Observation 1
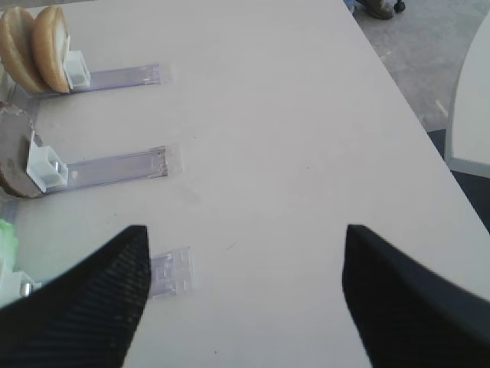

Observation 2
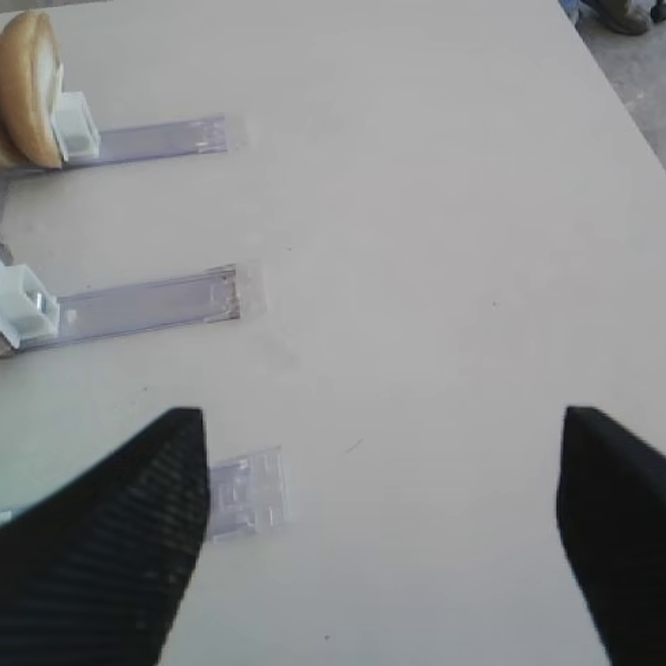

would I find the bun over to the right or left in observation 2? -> left
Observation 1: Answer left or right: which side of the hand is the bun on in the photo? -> left
